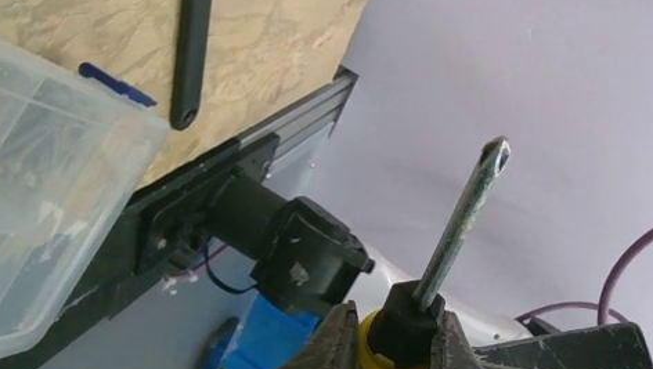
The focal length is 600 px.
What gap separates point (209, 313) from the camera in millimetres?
787

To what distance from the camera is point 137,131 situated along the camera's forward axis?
0.978 ft

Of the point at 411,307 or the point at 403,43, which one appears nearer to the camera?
the point at 411,307

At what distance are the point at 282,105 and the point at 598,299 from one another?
48.9 centimetres

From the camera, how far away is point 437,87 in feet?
2.422

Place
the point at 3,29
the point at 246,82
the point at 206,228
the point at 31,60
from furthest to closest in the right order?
the point at 206,228 → the point at 246,82 → the point at 3,29 → the point at 31,60

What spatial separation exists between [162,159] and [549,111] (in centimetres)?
46.1

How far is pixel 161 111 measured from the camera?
0.402 meters

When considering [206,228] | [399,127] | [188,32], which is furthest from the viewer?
[399,127]

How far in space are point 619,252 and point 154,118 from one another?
2.048 ft

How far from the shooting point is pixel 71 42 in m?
0.296

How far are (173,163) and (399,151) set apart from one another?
0.394 m

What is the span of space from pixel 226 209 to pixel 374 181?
333 mm

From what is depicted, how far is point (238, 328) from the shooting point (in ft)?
3.193

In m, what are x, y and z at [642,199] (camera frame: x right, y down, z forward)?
(0.388, 0.017, 0.677)

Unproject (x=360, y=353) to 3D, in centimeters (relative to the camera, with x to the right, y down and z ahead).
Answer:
(0.6, 3.0, 10.4)

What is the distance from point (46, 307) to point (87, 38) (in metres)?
0.131

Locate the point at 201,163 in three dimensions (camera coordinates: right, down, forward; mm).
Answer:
(-99, -16, 512)

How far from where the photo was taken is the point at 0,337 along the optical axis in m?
0.293

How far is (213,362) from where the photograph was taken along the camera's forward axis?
959 mm

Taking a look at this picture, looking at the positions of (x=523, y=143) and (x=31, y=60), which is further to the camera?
(x=523, y=143)

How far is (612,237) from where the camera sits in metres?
0.710
